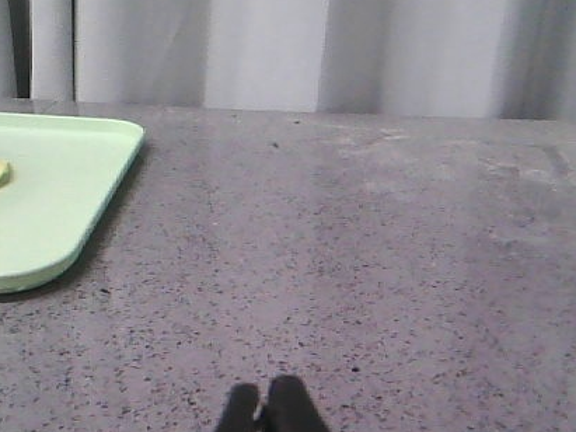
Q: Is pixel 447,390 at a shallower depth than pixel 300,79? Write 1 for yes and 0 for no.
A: 1
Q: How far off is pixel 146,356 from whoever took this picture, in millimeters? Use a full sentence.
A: The camera sees pixel 146,356 at a depth of 274 mm.
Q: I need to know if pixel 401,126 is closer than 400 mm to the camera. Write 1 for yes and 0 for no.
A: 0
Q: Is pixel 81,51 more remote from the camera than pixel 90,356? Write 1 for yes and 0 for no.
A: 1
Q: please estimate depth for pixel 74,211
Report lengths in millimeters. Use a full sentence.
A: Pixel 74,211 lies at roughly 401 mm from the camera.
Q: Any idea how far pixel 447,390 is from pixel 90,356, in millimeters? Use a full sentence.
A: Pixel 447,390 and pixel 90,356 are 141 mm apart.
